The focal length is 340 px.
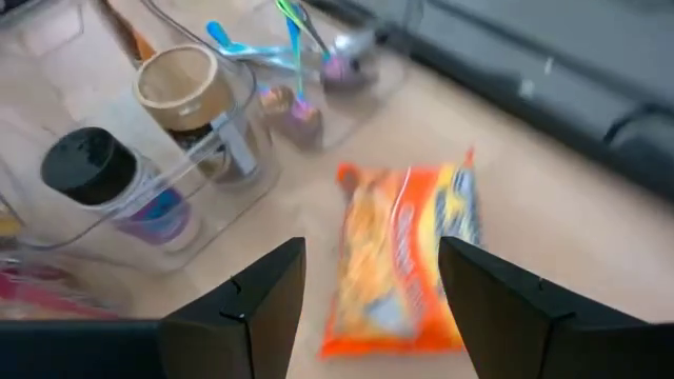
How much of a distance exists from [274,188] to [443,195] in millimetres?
150

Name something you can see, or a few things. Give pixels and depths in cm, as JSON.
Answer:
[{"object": "orange snack packet", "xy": [405, 258], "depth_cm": 22.1}]

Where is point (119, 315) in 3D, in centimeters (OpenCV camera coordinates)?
(-17.1, 9.7, 26.3)

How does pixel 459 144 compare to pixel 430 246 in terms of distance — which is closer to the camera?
pixel 430 246

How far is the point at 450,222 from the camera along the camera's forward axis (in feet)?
0.74

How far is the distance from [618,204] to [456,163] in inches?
4.91

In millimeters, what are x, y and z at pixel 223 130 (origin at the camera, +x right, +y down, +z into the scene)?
(-81, -43, 239)

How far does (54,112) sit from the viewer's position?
1.274 feet

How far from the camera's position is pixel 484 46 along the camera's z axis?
1.154 ft

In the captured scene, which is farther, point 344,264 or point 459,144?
point 459,144

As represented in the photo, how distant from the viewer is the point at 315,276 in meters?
0.27

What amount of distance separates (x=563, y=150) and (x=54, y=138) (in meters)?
0.51

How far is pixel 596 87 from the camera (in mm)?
317

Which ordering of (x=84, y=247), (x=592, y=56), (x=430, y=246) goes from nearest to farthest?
(x=430, y=246) → (x=84, y=247) → (x=592, y=56)

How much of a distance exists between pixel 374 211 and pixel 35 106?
428 mm

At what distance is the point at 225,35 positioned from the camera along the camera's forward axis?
39.1cm

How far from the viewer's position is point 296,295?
0.09 m

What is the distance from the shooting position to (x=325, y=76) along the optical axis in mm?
342
